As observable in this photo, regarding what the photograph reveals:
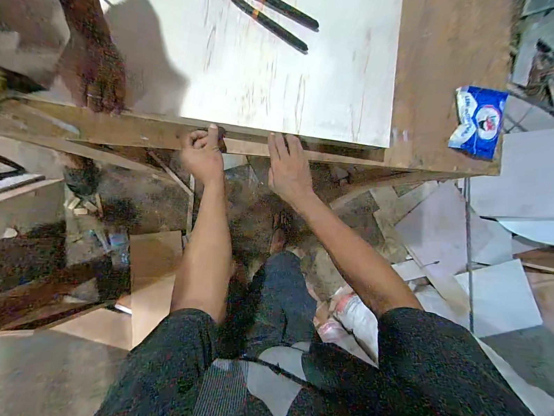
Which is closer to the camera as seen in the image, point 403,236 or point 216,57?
point 216,57

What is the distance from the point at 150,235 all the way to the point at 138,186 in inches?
10.68

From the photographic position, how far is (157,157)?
1226 millimetres

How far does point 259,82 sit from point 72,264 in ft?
4.09

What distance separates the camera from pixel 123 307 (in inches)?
48.98

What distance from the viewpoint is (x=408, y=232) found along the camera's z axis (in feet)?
5.46

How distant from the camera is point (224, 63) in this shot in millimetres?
486

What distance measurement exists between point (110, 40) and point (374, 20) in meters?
0.52

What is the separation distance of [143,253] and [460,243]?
190.0 cm

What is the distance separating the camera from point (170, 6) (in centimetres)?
46.8

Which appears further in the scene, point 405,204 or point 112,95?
point 405,204

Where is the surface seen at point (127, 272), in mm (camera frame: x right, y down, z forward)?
(-786, 339, 1263)

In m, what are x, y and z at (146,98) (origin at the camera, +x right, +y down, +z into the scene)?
(-0.260, -0.217, 0.477)

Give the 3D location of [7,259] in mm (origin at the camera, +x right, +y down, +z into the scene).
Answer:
(-1056, 203, 939)

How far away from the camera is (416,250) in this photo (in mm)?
1697

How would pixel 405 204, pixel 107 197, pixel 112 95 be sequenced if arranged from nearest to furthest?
pixel 112 95 → pixel 107 197 → pixel 405 204

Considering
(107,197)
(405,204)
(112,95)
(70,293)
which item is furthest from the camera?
(405,204)

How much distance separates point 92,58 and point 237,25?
10.82 inches

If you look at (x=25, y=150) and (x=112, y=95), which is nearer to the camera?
(x=112, y=95)

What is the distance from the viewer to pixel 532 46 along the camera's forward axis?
151.5 cm

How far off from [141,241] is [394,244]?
1.50 m

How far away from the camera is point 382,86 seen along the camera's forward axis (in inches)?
21.15

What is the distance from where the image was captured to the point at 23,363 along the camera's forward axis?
3.898 ft
